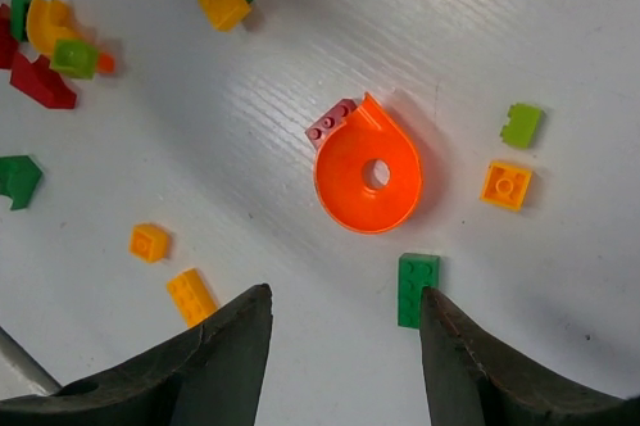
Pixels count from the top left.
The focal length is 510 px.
From the camera's view, to catch the small red plastic brick at x=41, y=84 before it topples sideways into the green brick at x=418, y=270, put the support on its right or left side?
right
If the gripper were directly over the small red plastic brick at x=41, y=84 but should be over the green brick at x=418, y=270, which way should it shift to correct the error, right or left?
right
Reading the photo row by row from the top, which of the green brick at x=418, y=270 or the small red plastic brick at x=41, y=84 would you reach first?
the small red plastic brick
In a top-bottom mirrored copy of this photo, which side shows the tiny orange cube at x=503, y=189, right or left?
right
